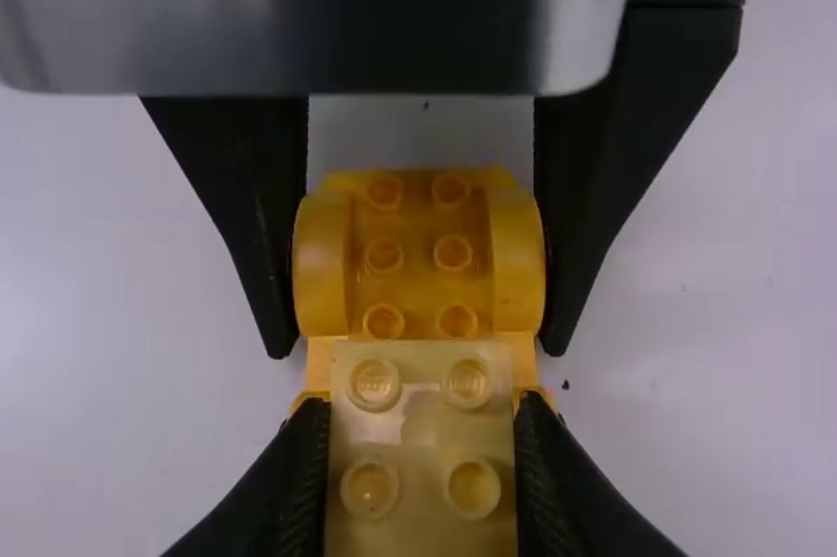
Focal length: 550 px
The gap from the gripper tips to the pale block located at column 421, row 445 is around 0.3 centimeters.
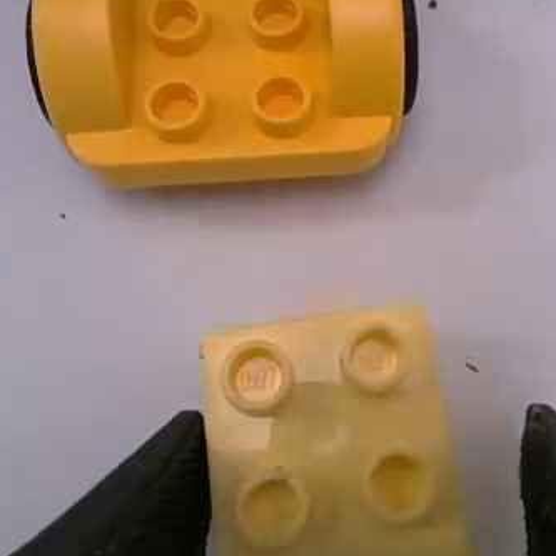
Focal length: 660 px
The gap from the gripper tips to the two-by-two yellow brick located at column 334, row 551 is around 1.6 centimeters.
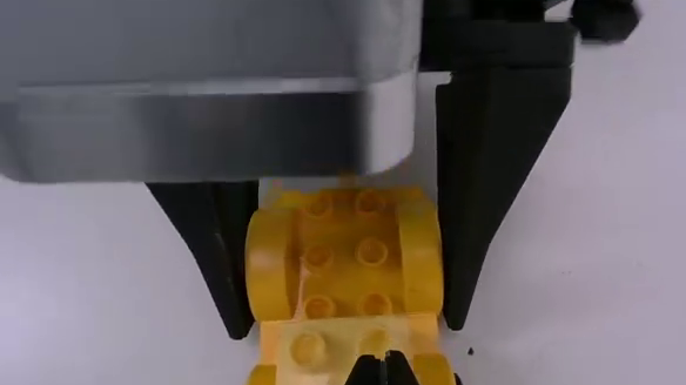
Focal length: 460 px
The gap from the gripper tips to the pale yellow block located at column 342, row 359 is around 3.1 centimeters.
